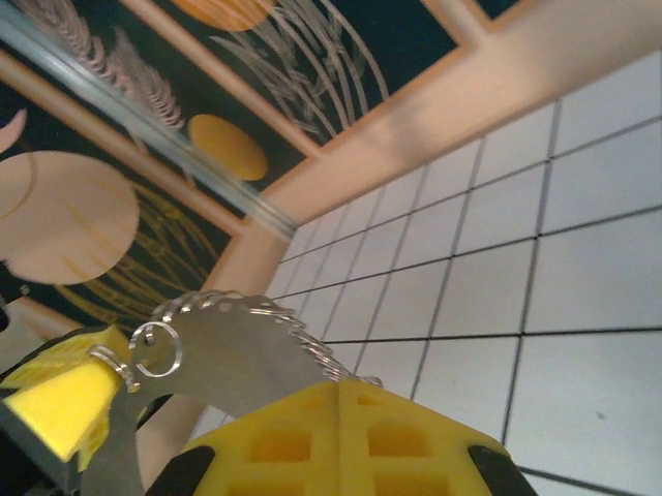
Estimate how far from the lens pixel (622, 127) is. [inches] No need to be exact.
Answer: 15 in
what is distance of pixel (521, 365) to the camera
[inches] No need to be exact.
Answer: 12 in
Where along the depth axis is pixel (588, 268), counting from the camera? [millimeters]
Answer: 317 mm
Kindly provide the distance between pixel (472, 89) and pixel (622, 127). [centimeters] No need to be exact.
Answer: 20 cm
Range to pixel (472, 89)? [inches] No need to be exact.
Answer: 21 in
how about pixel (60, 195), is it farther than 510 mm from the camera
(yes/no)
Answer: yes
